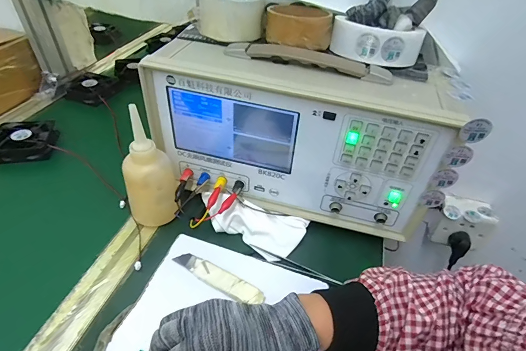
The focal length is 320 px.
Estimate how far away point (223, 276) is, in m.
0.356
